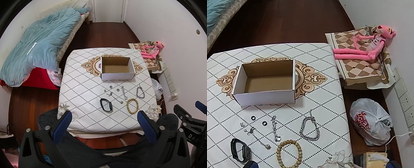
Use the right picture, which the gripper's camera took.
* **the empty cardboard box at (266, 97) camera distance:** 42.0 centimetres
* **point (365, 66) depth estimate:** 89.6 centimetres
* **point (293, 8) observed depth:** 188.7 centimetres
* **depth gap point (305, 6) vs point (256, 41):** 53.9 centimetres
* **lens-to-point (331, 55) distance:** 60.0 centimetres
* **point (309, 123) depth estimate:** 42.1 centimetres
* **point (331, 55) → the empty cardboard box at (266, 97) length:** 31.5 centimetres
